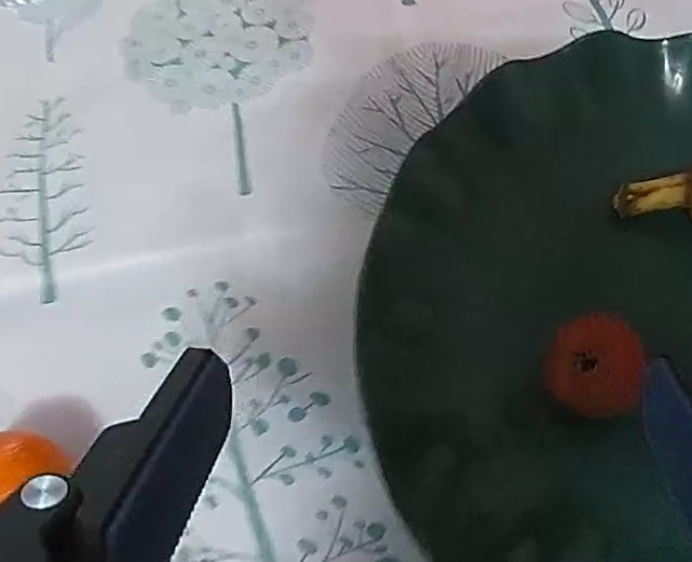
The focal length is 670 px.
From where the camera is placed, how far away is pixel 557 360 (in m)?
0.188

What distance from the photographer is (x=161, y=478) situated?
0.092 meters

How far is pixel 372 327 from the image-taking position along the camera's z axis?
196 mm

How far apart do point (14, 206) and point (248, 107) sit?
105 mm

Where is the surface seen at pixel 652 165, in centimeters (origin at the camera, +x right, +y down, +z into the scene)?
(11.5, -4.2, 22.8)

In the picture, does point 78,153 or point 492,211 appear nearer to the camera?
point 492,211

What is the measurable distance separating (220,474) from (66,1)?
231 millimetres

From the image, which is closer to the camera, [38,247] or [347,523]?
[347,523]

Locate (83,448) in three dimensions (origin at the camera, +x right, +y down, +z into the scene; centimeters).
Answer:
(-9.0, 5.9, 21.2)

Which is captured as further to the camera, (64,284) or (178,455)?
(64,284)

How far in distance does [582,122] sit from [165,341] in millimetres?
170

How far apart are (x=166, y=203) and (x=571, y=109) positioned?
15.5cm

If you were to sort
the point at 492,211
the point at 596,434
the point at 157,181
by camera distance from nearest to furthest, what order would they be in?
1. the point at 596,434
2. the point at 492,211
3. the point at 157,181

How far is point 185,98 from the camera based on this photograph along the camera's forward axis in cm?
25.9

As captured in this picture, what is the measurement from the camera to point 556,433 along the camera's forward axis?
0.656ft

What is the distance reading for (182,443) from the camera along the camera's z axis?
10.1cm

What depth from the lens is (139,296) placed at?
0.230 meters

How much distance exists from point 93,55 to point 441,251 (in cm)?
18.1

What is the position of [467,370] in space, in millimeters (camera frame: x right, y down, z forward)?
(37, 28, 203)

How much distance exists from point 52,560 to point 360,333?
0.430ft

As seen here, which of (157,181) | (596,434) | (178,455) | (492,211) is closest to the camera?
(178,455)

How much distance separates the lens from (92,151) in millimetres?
252

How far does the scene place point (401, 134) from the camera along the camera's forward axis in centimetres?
24.9
